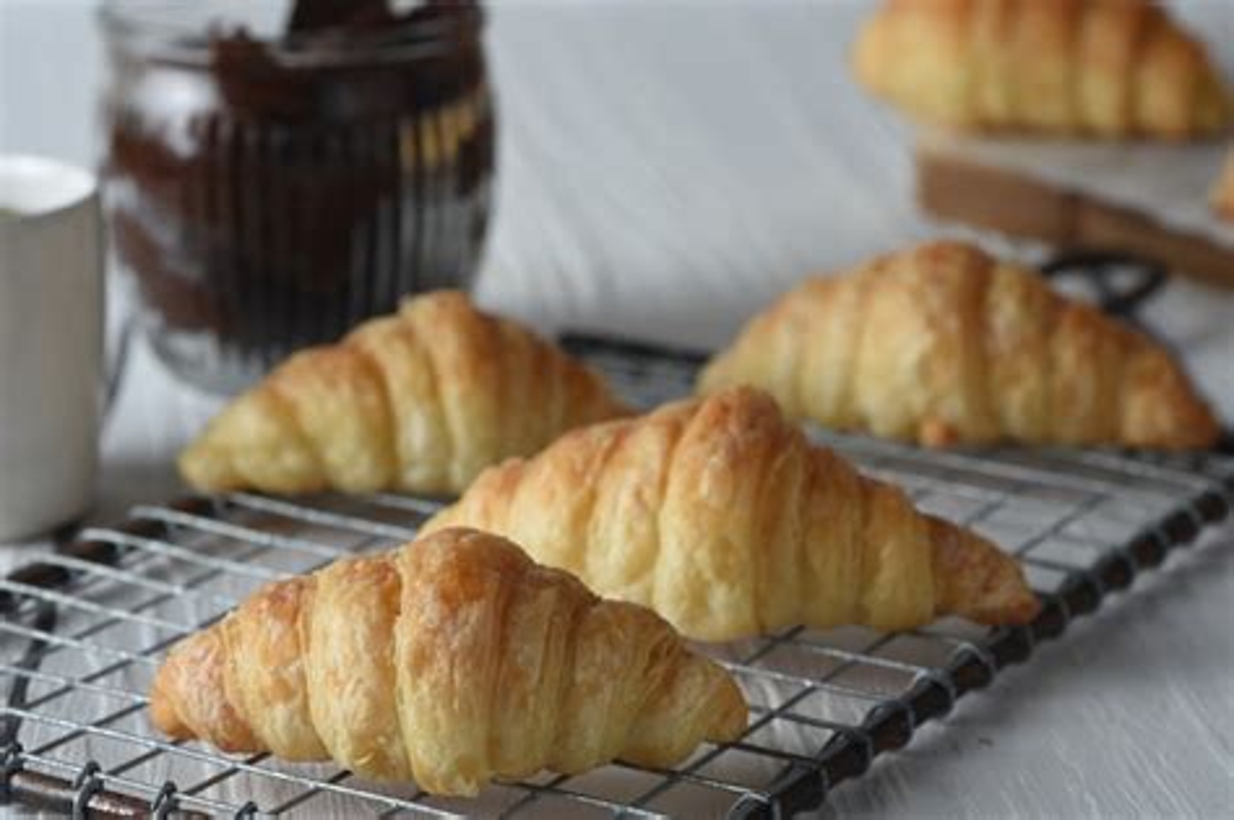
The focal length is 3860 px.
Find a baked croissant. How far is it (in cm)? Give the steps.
Location: (735, 529)
Opposite edges: (480, 477), (1027, 587)
Apparent span = √((1027 - 480)² + (587 - 477)²) = 558 px
Physical span ≈ 11.0 cm
Distance = focal length × physical span / apparent span = 3860 × 11.0 / 558 = 76.1 cm
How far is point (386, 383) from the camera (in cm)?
85.0
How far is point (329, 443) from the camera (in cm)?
84.9
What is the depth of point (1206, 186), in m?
1.05
